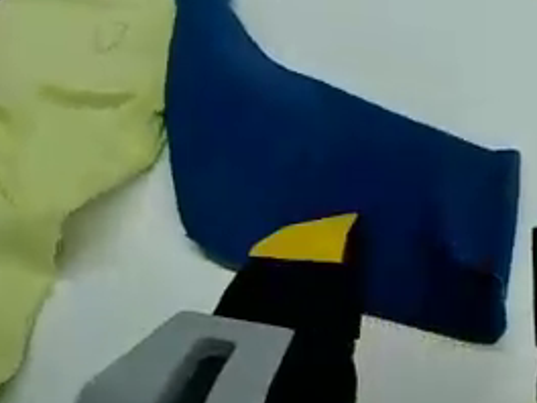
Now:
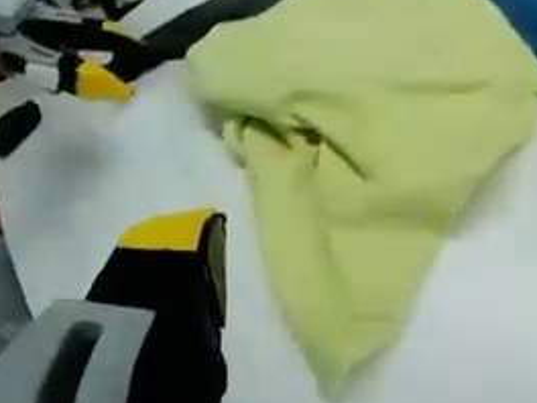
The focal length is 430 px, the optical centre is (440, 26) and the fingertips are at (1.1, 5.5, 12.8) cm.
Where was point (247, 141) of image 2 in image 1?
out of view
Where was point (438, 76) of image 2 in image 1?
[95, 85]
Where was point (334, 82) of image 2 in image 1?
[11, 87]
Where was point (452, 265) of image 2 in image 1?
[55, 305]
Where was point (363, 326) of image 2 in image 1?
out of view
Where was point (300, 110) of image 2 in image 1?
out of view
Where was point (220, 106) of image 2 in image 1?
out of view
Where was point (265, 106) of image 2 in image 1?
out of view
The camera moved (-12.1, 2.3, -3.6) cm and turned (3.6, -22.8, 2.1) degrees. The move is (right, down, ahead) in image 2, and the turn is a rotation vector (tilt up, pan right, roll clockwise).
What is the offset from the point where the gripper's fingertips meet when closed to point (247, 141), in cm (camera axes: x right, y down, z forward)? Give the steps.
Same point in image 1: out of view, so can't triangulate
Estimated depth ≈ 26.4 cm
Right of the camera ≈ -13.1 cm
Down from the camera ≈ 7.8 cm
From the fingertips = (right, down, depth) - fingertips = (-13.1, 7.8, 26.4) - (1.1, 5.5, 12.8) = (-14.2, 2.3, 13.6) cm
Would the fingertips close on that exact spot? no
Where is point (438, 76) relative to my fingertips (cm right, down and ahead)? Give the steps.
Same point in image 1: (95, 85)
Lens distortion: too large to triangulate
Estimated depth ≈ 30.0 cm
Right of the camera = (x - centre x) * depth / focal length = (438 - 440) * 30.0 / 430 = -0.1 cm
Down from the camera = (y - centre y) * depth / focal length = (76 - 26) * 30.0 / 430 = 3.5 cm
From the fingertips = (right, down, depth) - fingertips = (-0.1, 3.5, 30.0) - (1.1, 5.5, 12.8) = (-1.2, -2.0, 17.2) cm
Would the fingertips close on that exact spot? no
